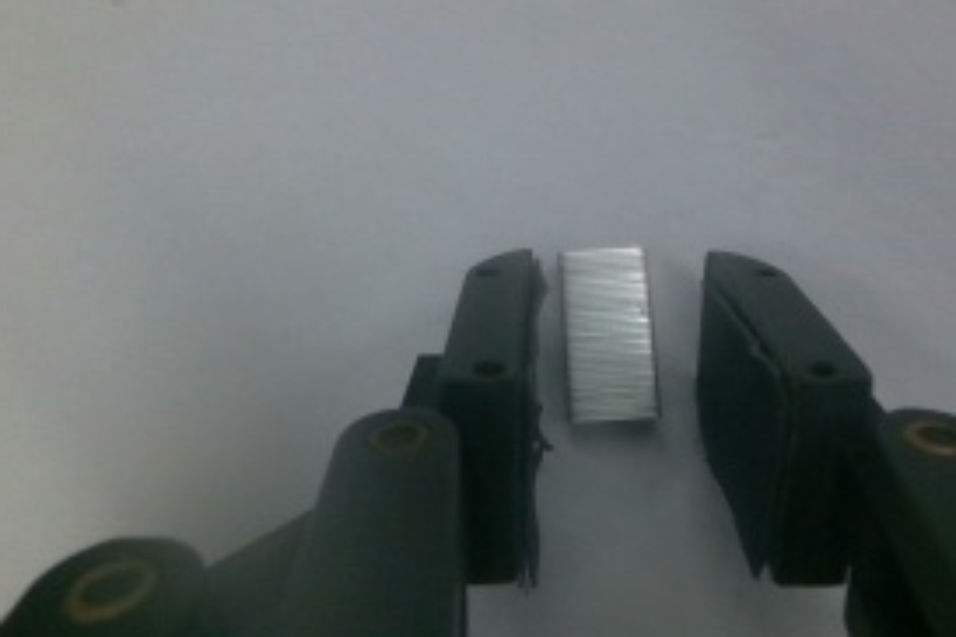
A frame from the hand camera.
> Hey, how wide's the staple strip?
13 mm.
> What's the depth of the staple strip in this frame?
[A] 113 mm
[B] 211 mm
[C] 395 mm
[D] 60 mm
A
